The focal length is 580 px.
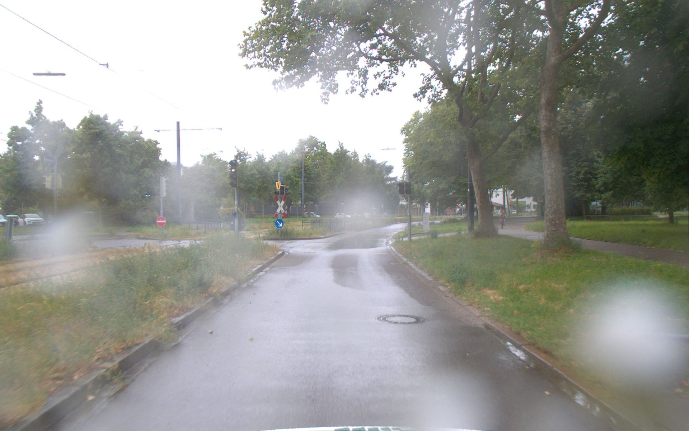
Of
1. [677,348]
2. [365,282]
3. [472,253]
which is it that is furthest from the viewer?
[472,253]

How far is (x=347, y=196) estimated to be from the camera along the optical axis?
177 feet

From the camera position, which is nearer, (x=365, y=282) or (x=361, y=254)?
(x=365, y=282)

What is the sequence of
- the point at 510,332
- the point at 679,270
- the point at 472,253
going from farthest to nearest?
the point at 472,253, the point at 679,270, the point at 510,332

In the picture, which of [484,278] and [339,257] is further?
[339,257]

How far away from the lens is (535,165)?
49355 mm

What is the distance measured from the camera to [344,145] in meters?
53.9

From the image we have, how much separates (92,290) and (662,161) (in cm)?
2004

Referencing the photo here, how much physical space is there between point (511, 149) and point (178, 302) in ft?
157

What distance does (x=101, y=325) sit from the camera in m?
6.67

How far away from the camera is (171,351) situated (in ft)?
21.3

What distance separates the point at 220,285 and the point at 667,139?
17878 mm

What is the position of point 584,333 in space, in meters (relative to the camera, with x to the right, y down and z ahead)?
(2.82, 1.39, 6.97)

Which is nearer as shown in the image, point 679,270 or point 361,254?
point 679,270

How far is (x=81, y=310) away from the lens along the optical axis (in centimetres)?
728

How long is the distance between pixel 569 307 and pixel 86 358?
6484 millimetres

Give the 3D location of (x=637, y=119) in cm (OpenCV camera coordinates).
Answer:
(1104, -338, 2223)

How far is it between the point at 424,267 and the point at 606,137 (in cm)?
1114

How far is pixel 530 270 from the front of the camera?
12.8 metres

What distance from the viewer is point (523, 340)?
7407mm

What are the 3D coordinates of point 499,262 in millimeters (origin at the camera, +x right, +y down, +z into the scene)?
(3866, 1253, 15015)

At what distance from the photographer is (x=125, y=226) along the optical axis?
57.3 meters

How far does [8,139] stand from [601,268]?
4513 centimetres
